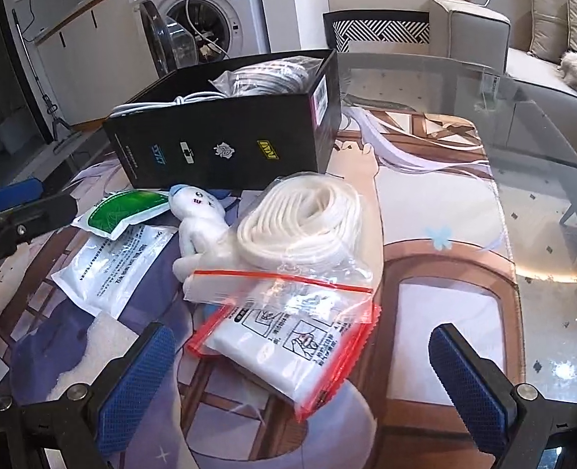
The point at (385, 28) is at a depth of 1.267 metres.
The straight-line distance between the point at (402, 116) and the point at (168, 406) is 0.311 metres.
The range offset of the point at (83, 49) beyond the point at (268, 463) is 1.223 metres.
The difference in camera distance, the point at (502, 40) minus the point at (168, 406), is 0.446 metres.
In this image, the depth of the point at (402, 116) is roughly 0.283 metres.
